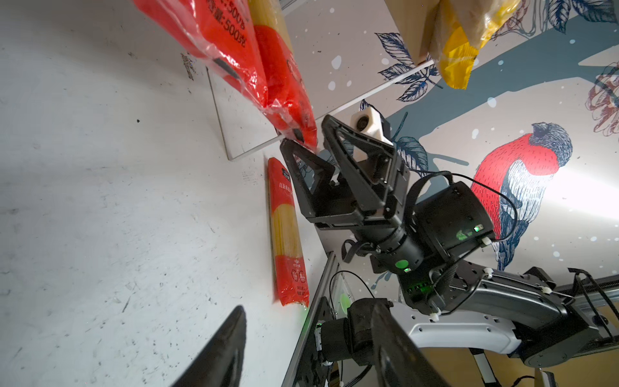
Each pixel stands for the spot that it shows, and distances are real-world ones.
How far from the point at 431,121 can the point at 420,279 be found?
47.5cm

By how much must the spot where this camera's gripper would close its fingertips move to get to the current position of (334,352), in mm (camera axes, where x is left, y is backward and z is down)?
(-48, -295, 223)

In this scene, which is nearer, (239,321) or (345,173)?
(239,321)

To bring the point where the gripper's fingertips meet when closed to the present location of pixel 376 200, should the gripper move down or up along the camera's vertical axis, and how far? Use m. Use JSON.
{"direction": "up", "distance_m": 0.042}

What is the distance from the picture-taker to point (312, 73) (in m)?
0.67

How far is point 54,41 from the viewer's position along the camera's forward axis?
201 millimetres

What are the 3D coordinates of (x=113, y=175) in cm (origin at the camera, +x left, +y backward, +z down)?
(18.5, -20.6, -1.1)

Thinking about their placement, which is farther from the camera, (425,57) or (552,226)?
(552,226)

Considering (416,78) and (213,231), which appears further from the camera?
(416,78)

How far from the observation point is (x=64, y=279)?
154 mm

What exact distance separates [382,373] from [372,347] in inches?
12.73

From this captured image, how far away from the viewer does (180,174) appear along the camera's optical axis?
0.28 meters

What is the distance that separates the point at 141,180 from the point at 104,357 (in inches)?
5.72

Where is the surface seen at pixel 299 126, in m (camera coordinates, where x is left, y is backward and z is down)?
(0.007, -0.190, -0.051)

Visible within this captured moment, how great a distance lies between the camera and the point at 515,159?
1.814 feet

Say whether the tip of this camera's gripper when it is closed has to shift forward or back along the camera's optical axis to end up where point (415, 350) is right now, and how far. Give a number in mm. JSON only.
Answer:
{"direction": "back", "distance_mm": 26}

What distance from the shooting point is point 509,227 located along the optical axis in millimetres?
584

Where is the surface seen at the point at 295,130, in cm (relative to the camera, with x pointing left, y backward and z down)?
(1.1, -19.2, -4.8)

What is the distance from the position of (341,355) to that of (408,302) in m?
0.20

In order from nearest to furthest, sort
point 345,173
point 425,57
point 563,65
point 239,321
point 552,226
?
point 239,321 < point 345,173 < point 425,57 < point 563,65 < point 552,226

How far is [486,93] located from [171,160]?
70.6 cm

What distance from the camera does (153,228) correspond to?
223mm

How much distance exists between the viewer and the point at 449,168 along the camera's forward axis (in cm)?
59.7

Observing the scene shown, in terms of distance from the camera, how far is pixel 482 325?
0.35m

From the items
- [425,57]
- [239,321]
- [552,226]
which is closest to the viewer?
[239,321]

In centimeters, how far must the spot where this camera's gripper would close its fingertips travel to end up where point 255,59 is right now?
13.1

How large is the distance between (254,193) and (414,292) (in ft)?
0.98
